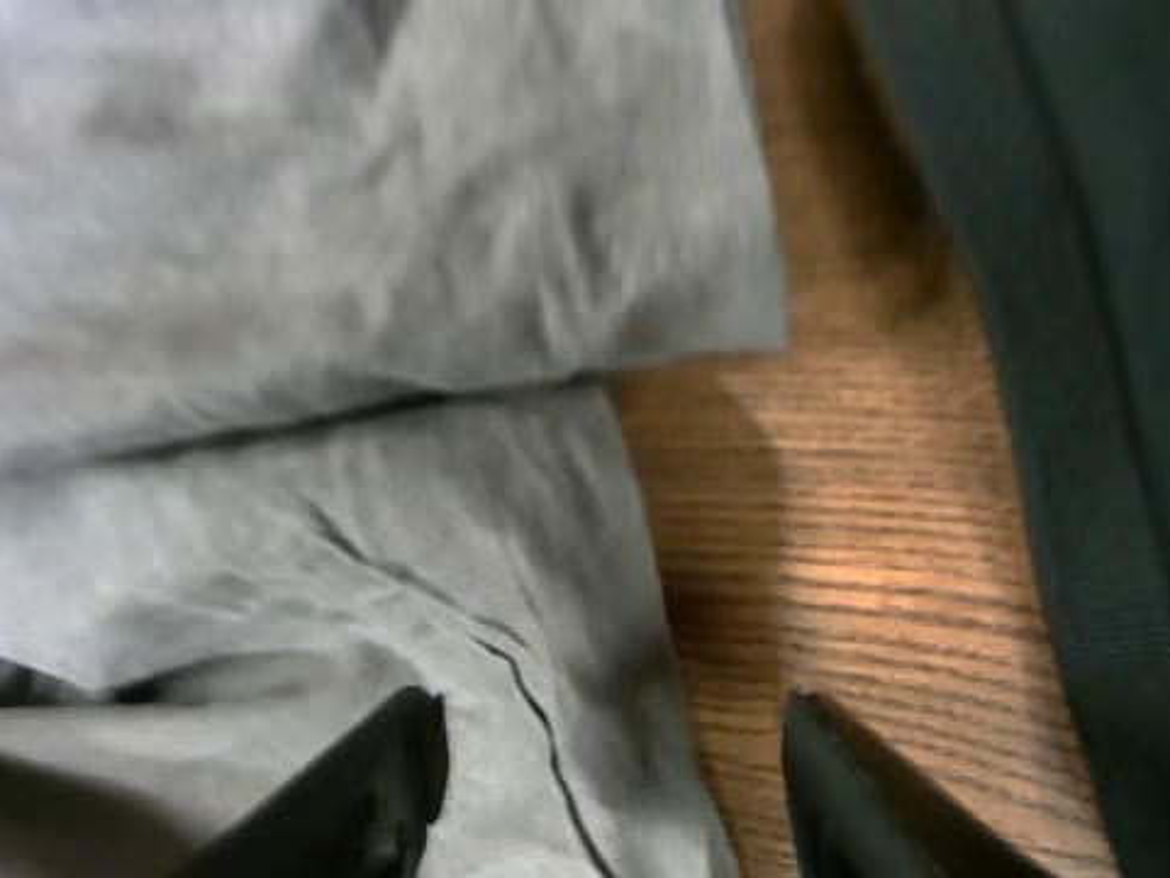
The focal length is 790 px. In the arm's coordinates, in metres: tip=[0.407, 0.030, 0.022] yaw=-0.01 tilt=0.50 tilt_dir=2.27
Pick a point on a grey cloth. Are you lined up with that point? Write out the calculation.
Grey cloth: at (244, 218)
Where the gripper would land: (680, 648)
Gap right in the image: about -0.085 m
Gap up in the image: about 0.072 m
Image right, in the arm's axes = (cos(yaw), sin(yaw)) = (cos(-0.01), sin(-0.01)) = (1.000, -0.010)
Image up, in the arm's axes = (-sin(yaw), cos(yaw)) = (0.010, 1.000)
Move = gap right * image right + gap up * image up = -0.085 * (1.000, -0.010) + 0.072 * (0.010, 1.000) = (-0.084, 0.073) m
Target = tip + move = (0.407, 0.030) + (-0.084, 0.073) = (0.323, 0.103) m
Distance to move = sqrt((-0.084)^2 + 0.073^2) = 0.111 m
Lined up (within 0.02 m)? 0.111 >= 0.02, so no
